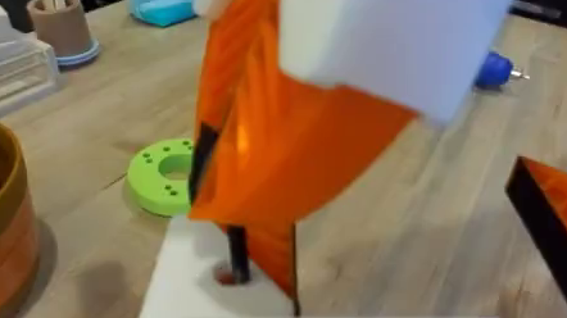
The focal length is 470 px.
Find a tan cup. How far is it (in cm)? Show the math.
Position in the image: (62, 25)
Opposite edges: (36, 32), (85, 17)
Span in the image = √((85 − 36)² + (32 − 17)²) = 51 px
Physical span ≈ 5.6 cm
Distance = focal length × physical span / span in the image = 470 × 5.6 / 51 = 51.6 cm
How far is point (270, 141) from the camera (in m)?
0.107
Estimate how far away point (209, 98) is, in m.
0.158
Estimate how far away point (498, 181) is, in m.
0.462
